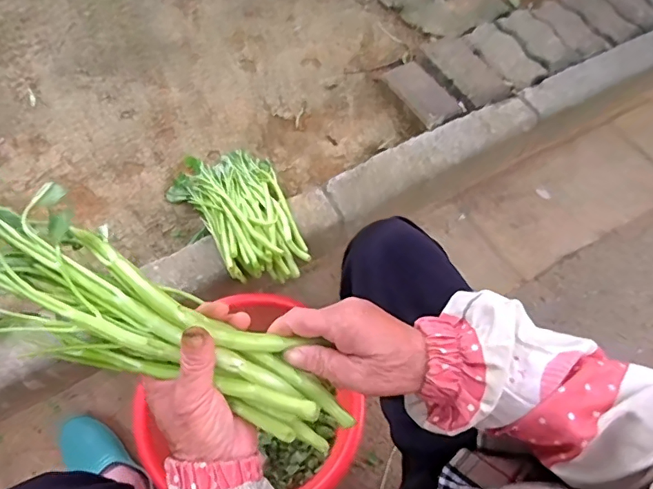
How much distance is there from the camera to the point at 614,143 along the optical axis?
1.299 m

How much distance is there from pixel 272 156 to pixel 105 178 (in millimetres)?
365

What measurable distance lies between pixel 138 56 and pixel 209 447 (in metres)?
1.197

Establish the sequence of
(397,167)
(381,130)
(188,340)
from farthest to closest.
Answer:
(381,130)
(397,167)
(188,340)

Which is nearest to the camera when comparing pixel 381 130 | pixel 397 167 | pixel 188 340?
pixel 188 340

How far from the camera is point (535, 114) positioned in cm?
112.7

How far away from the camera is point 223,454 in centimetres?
33.3

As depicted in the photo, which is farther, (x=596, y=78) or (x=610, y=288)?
(x=596, y=78)

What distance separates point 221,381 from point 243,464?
5.7 centimetres

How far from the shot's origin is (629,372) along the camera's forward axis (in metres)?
0.374

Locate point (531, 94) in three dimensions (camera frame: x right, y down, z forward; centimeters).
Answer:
(47.1, -34.7, 116.9)

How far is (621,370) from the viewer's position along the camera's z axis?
35.7 cm

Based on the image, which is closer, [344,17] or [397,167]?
[397,167]

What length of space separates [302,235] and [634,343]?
25.47 inches

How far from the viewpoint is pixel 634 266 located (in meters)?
1.080

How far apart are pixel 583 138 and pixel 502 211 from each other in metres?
0.331

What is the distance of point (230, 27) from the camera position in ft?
4.473

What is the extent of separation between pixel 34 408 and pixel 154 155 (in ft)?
1.844

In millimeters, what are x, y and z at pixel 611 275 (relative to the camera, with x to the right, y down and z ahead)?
(594, 64, 1065)

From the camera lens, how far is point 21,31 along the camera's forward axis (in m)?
1.291

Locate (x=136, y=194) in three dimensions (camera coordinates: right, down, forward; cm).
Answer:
(-40.1, -10.6, 104.3)

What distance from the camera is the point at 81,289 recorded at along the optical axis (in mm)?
355

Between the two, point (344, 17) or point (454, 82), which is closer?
point (454, 82)
